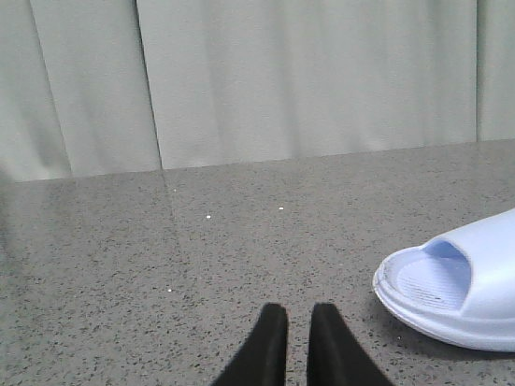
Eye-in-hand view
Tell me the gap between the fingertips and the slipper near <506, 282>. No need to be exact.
16 cm
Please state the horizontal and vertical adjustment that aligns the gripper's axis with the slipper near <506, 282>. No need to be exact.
right: 11 cm, down: 5 cm
